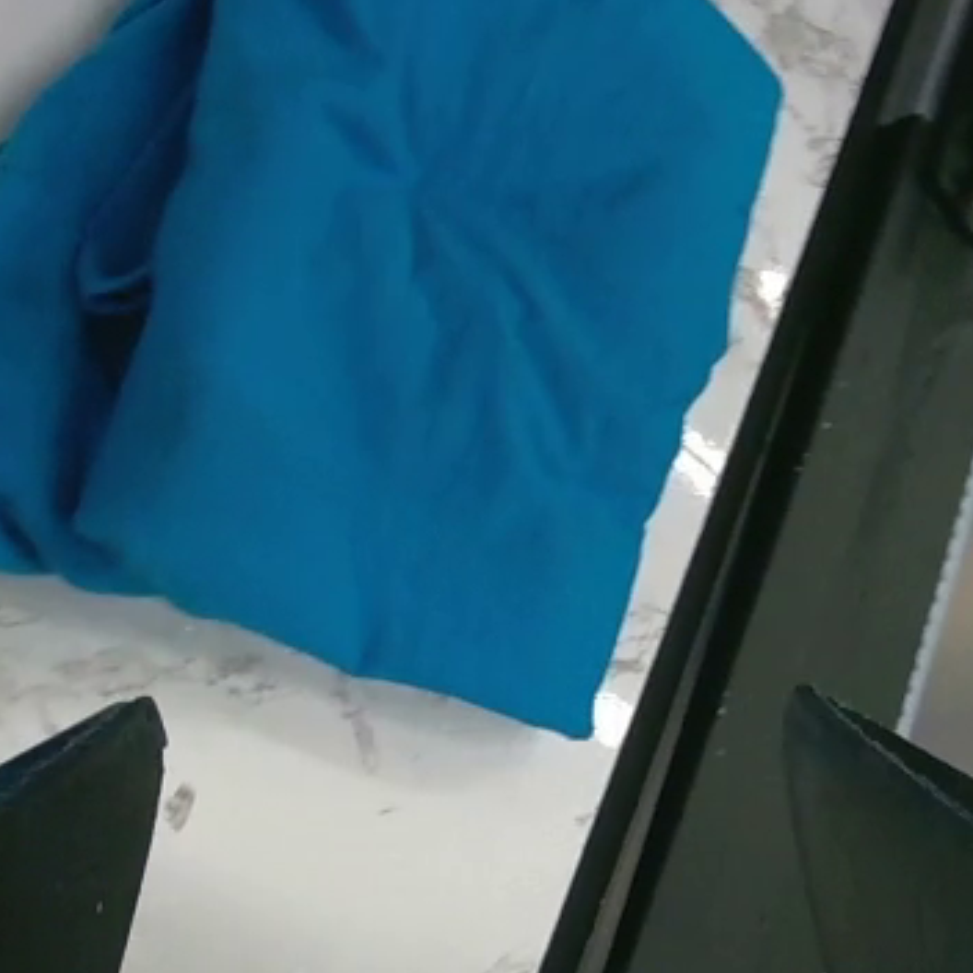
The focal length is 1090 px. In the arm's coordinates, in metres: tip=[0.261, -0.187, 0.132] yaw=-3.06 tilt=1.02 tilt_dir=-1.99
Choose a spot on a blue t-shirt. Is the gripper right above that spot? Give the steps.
Blue t-shirt: at (352, 338)
Spot straight below the gripper: (130, 660)
Error right in the picture ≈ 0.041 m
Error up in the picture ≈ 0.074 m
Picture right, in the arm's axes = (cos(yaw), sin(yaw)) = (cos(-3.06), sin(-3.06)) = (-0.997, -0.082)
Picture up, in the arm's axes = (-sin(yaw), cos(yaw)) = (0.082, -0.997)
Move = error right * picture right + error up * picture up = 0.041 * (-0.997, -0.082) + 0.074 * (0.082, -0.997) = (-0.035, -0.077) m
Target = tip + move = (0.261, -0.187) + (-0.035, -0.077) = (0.226, -0.264) m
Length of the move = sqrt((-0.035)^2 + (-0.077)^2) = 0.085 m
Lined up (within 0.02 m)? 0.085 >= 0.02, so no
